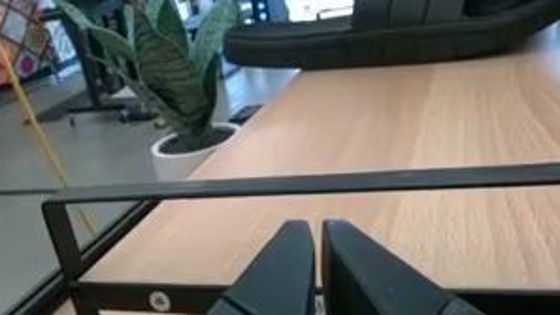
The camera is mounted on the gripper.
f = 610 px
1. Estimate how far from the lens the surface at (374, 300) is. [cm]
Roughly 7.5 centimetres from the viewpoint.
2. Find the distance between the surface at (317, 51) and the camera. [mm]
The depth is 477 millimetres.
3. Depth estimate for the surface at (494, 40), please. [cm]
It's 42.3 centimetres away.
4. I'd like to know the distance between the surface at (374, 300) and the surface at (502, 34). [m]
That's roughly 0.387 metres.
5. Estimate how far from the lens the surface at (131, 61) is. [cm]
57.7 centimetres.
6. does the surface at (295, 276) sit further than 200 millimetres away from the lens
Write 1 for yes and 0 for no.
0
